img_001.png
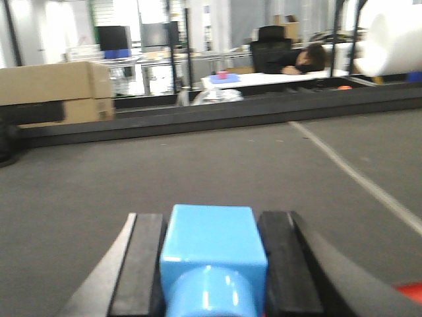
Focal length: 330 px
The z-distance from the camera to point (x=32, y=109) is 1112 mm.
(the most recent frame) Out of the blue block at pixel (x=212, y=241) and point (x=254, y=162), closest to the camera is the blue block at pixel (x=212, y=241).
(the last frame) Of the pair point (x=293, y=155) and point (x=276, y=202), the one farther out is point (x=293, y=155).
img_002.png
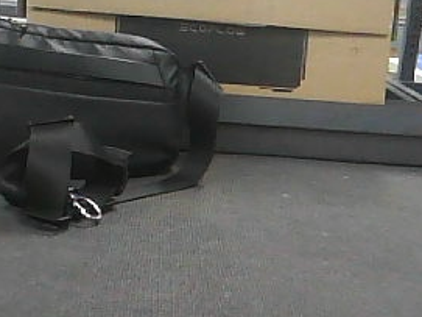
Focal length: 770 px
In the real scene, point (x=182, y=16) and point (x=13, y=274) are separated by 465 mm, point to point.
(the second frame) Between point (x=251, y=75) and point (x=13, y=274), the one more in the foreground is point (x=13, y=274).
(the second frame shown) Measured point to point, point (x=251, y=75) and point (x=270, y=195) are 206 mm apart.
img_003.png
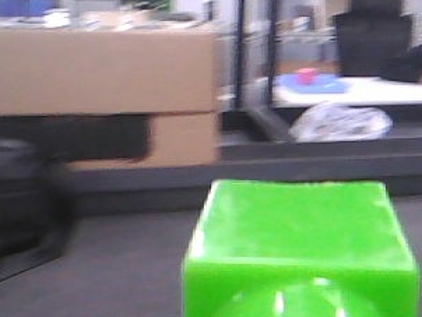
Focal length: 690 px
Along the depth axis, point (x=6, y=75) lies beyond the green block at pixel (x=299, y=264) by 910 mm.
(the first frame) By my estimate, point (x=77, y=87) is 1098 mm from the camera.
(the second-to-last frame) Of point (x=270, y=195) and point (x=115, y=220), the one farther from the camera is point (x=270, y=195).
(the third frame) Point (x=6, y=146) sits 924 mm from the camera.
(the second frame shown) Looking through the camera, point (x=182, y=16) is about 938 mm away.
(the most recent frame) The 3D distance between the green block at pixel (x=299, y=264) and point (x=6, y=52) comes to 964 mm.
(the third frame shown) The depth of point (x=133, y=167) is 1052 mm.
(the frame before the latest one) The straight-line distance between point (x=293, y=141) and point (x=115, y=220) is 338 mm.
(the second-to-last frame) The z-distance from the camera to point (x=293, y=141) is 963 mm.
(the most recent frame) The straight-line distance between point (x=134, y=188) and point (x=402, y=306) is 956 mm.
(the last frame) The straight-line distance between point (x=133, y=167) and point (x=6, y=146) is 196 mm.
